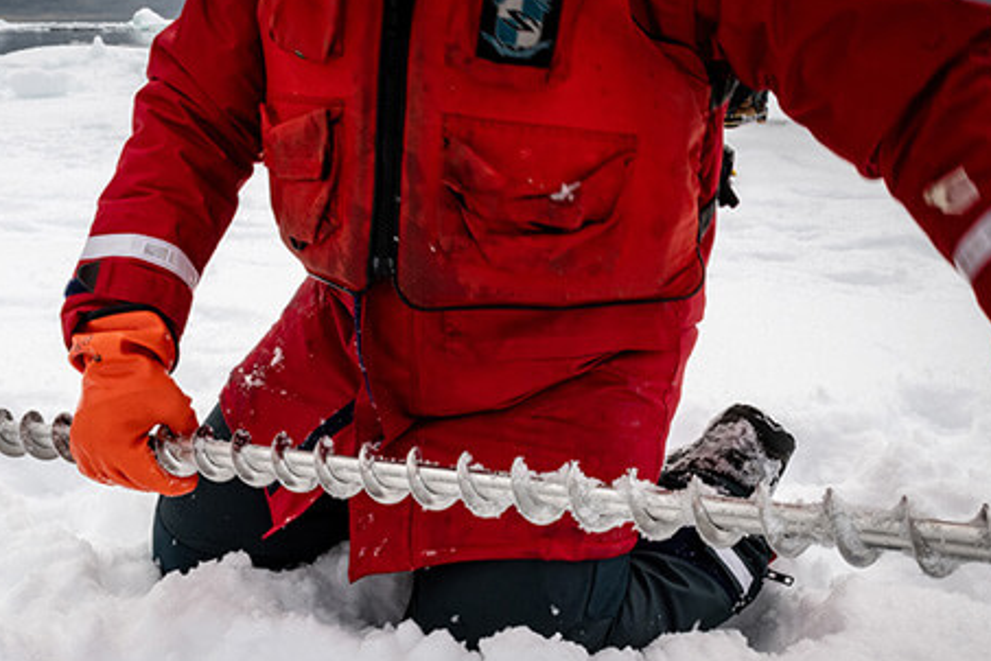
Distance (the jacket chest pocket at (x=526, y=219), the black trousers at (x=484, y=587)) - 46 cm
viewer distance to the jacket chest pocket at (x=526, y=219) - 137 cm
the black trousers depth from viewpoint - 146 cm
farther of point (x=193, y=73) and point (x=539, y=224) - point (x=193, y=73)
